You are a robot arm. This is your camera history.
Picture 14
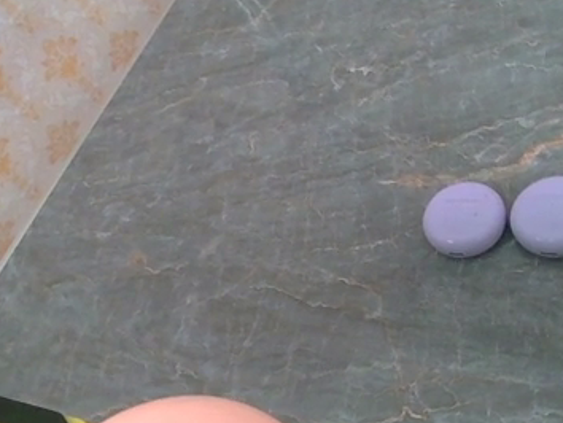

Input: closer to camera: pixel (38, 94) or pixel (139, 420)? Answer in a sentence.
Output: Of pixel (38, 94) and pixel (139, 420), the one in front from the camera's view is pixel (139, 420).
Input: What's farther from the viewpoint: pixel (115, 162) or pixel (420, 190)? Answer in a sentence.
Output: Of the pair pixel (115, 162) and pixel (420, 190), the one farther out is pixel (115, 162).
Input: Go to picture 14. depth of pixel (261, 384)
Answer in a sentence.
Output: The estimated depth of pixel (261, 384) from the camera is 40.7 cm.
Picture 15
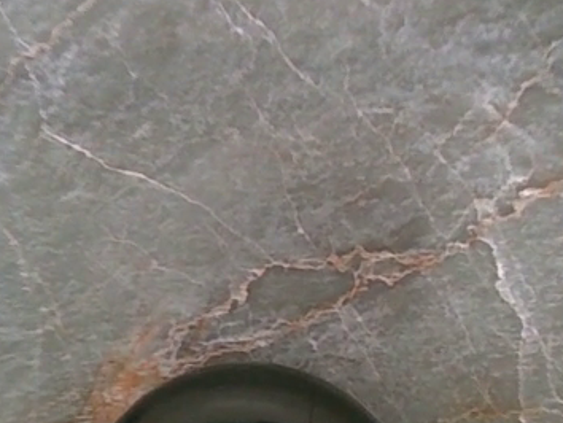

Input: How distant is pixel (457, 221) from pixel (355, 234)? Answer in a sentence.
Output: Between pixel (355, 234) and pixel (457, 221), the distance is 1.5 cm.
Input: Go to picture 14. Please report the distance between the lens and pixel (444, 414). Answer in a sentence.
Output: The picture puts pixel (444, 414) at a depth of 34.5 cm.
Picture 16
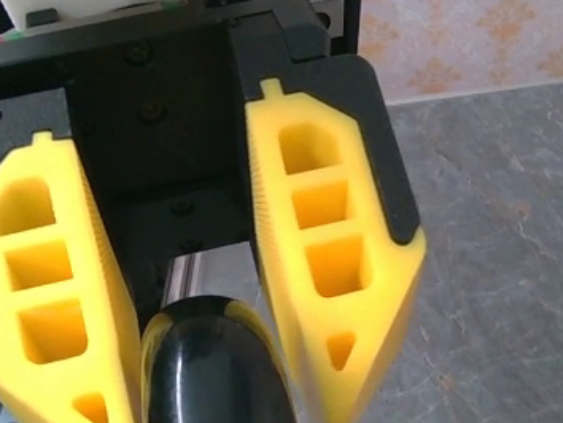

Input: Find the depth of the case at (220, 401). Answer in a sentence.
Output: The camera sees the case at (220, 401) at a depth of 7.4 cm.
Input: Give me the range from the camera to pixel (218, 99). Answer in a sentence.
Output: Pixel (218, 99) sits 14.0 cm from the camera.
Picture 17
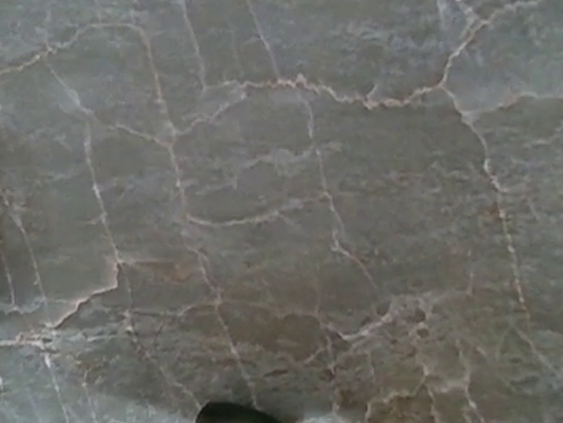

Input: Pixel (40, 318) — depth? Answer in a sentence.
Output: The depth of pixel (40, 318) is 10.8 cm.
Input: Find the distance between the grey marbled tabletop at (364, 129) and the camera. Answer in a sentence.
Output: The distance from the camera to the grey marbled tabletop at (364, 129) is 9.0 cm.
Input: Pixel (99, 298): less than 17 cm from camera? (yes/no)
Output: Yes.
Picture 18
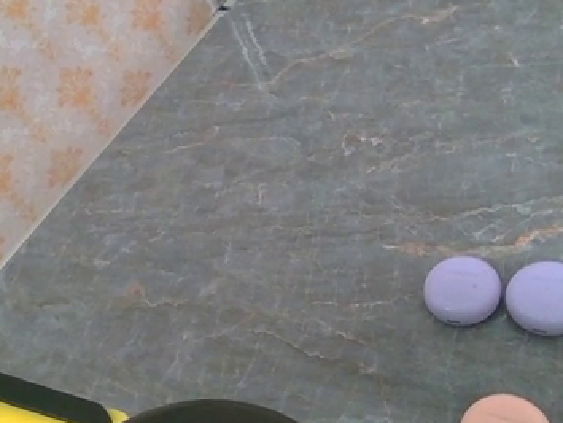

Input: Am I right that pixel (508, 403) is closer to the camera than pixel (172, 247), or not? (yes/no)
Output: Yes.
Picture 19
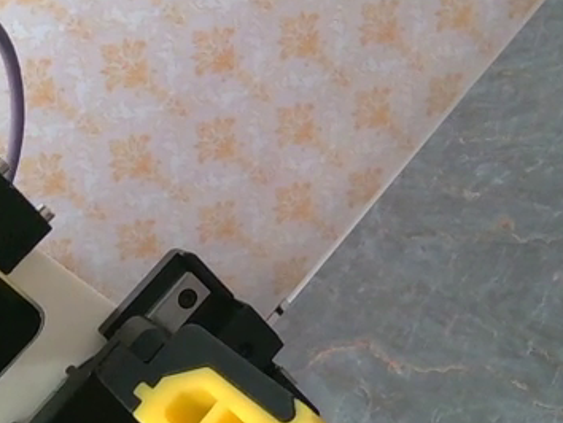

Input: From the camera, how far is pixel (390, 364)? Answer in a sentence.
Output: The distance between the camera and pixel (390, 364) comes out to 52.5 cm.
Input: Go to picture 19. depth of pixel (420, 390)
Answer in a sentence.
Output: The scene depth at pixel (420, 390) is 48.6 cm.
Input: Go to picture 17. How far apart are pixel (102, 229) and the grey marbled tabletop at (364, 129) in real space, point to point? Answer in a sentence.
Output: The distance separating pixel (102, 229) and the grey marbled tabletop at (364, 129) is roughly 4.5 cm.
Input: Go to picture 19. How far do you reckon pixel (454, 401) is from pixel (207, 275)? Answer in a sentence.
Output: Measured point to point, pixel (454, 401) and pixel (207, 275) are 33.8 cm apart.
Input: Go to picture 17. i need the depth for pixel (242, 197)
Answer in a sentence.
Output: Along the camera's viewing axis, pixel (242, 197) is 9.5 cm out.
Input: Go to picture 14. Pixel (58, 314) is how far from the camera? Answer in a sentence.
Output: Pixel (58, 314) appears at a camera distance of 53.9 cm.
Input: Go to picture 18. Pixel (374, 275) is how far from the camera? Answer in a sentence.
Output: Pixel (374, 275) lies at roughly 46.3 cm from the camera.
